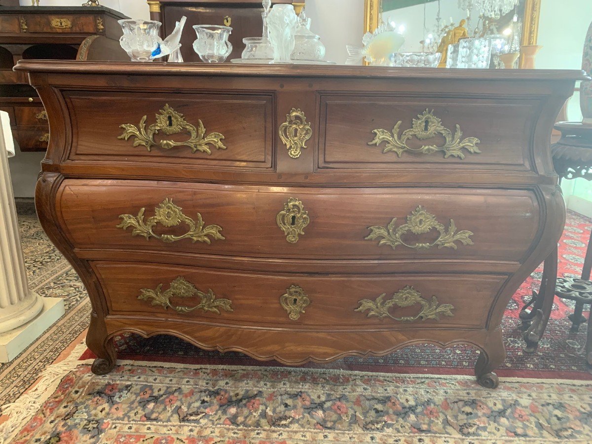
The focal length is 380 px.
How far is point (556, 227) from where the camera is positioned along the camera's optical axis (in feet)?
3.41

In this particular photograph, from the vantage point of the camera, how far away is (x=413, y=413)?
1.17 metres

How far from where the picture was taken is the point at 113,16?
7.64ft

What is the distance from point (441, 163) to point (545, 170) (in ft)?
0.92

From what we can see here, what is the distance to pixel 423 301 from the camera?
114 cm

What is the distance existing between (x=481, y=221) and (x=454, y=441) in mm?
627

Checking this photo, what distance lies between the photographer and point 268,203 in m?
1.03

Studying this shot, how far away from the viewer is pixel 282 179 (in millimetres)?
1028

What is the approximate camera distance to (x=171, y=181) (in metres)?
1.06

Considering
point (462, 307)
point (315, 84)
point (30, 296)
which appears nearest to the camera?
point (315, 84)

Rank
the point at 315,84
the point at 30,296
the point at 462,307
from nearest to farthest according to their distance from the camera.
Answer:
the point at 315,84 < the point at 462,307 < the point at 30,296

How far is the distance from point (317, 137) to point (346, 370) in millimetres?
839

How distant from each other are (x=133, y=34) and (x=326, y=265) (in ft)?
2.84

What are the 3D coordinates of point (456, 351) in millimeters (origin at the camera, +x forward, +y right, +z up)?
(1486, 626, -504)

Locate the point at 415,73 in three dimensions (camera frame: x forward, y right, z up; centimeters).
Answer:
(93, 29, 36)

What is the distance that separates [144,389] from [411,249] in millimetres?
961

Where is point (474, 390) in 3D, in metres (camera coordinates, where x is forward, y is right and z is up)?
(1.27, 0.59, -0.56)

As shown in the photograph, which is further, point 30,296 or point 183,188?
point 30,296

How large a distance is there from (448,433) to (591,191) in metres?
3.05

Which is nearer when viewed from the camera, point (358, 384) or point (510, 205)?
point (510, 205)

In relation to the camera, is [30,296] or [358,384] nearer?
[358,384]

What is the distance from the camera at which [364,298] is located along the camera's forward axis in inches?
44.7

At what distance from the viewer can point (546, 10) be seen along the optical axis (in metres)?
2.70
